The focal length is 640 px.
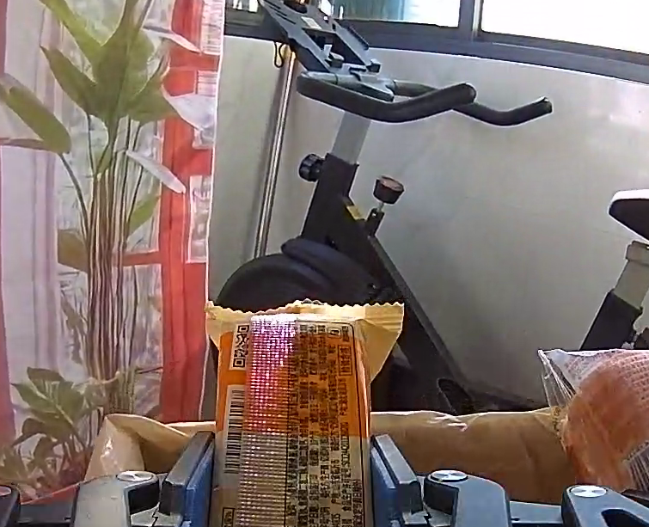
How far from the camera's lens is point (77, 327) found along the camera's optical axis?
890 mm

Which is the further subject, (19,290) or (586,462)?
(19,290)

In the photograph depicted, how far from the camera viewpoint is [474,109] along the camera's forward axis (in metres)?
1.230

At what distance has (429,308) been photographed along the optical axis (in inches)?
57.05

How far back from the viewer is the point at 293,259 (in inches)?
50.62

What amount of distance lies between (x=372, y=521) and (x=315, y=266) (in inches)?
44.44

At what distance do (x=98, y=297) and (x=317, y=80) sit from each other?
0.462 m

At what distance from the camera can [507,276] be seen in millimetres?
1314

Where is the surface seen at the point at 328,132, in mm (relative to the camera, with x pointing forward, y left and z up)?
(1576, -12, 324)

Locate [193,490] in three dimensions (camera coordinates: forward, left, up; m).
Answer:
(0.109, 0.023, -0.041)

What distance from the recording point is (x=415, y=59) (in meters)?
1.368

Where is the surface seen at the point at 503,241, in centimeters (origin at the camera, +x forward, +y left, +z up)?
(131.1, -37.4, 4.9)

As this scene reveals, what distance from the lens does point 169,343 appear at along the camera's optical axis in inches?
41.32

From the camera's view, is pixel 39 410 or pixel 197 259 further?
pixel 197 259

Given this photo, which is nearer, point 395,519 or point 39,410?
point 395,519

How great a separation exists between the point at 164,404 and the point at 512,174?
813mm

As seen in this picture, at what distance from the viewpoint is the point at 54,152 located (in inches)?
30.98

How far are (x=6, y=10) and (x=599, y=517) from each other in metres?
0.803

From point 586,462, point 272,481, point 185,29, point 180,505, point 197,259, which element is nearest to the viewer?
point 180,505

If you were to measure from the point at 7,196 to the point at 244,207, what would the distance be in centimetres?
86.8

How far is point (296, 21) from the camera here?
1151 millimetres

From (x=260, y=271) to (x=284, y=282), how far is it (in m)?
0.065

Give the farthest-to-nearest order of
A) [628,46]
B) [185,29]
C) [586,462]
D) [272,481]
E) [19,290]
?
[628,46]
[185,29]
[19,290]
[586,462]
[272,481]
